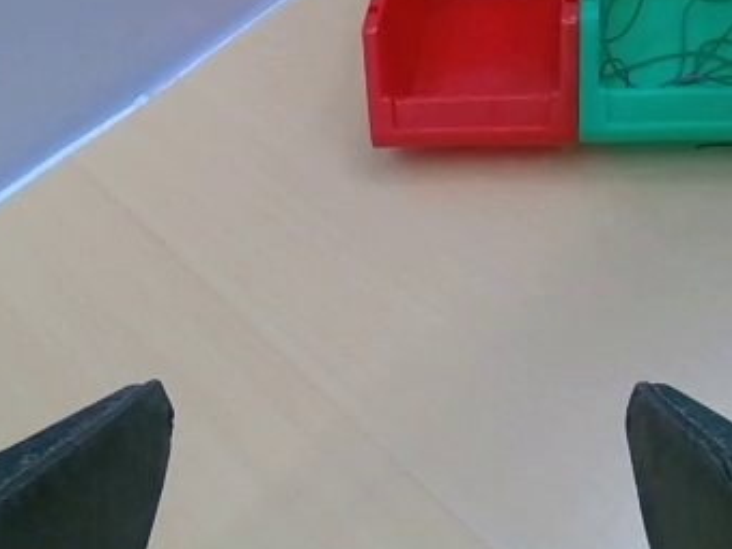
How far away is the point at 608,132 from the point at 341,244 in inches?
6.39

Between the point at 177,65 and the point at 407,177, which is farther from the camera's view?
the point at 177,65

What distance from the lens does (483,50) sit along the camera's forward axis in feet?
1.83

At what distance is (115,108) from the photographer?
0.61 m

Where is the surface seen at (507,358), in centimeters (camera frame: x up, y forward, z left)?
(-4.3, 42.3, -7.2)

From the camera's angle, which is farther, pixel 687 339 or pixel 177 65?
pixel 177 65

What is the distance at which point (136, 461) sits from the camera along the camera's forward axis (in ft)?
0.45

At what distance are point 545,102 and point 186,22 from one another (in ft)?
0.95

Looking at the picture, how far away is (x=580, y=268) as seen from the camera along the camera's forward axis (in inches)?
17.53

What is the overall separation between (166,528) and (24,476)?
0.33 metres

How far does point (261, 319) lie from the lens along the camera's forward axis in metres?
0.47

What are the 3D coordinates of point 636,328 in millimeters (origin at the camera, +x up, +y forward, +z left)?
(-27, 416, -137)

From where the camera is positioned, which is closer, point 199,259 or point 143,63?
point 199,259

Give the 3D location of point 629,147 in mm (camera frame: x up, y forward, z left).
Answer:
(74, 486, -155)

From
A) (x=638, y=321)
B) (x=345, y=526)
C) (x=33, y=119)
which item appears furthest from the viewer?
(x=33, y=119)

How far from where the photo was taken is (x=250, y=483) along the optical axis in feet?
1.36

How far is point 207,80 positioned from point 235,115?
0.05 meters

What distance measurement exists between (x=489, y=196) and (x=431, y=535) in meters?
0.20

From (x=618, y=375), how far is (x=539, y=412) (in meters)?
0.04

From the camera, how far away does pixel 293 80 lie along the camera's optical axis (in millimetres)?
588

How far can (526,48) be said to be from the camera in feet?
1.80

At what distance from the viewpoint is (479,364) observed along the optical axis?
424 millimetres

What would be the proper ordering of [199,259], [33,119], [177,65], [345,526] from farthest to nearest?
[177,65] > [33,119] > [199,259] > [345,526]
